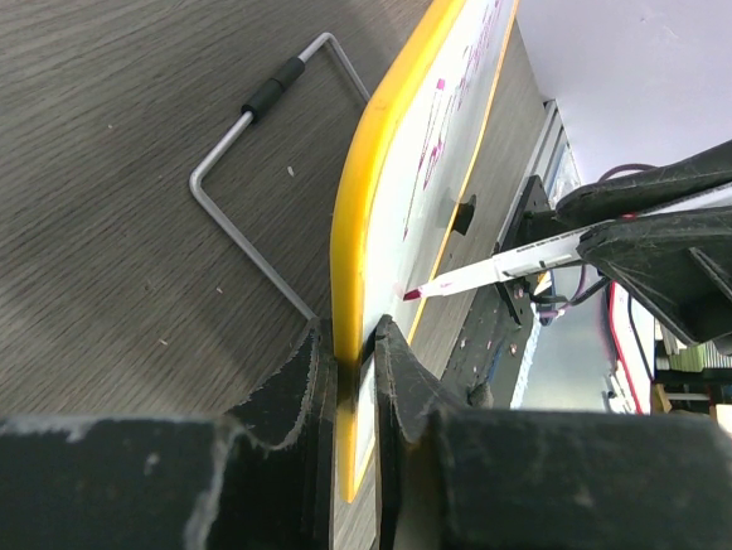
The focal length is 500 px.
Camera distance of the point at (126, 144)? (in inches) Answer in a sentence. The camera is separated from the point at (126, 144) by 7.5 inches.
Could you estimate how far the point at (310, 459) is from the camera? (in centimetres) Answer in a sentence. The camera is separated from the point at (310, 459) by 6.7 centimetres.
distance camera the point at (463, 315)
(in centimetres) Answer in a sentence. The point at (463, 315) appears at a camera distance of 40.7 centimetres.
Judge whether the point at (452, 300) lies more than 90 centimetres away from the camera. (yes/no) no
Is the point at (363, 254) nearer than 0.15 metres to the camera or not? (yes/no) yes
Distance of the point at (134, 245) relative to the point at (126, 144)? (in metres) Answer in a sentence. In the real scene, the point at (126, 144) and the point at (134, 245) are separated by 0.040 metres, point to point.
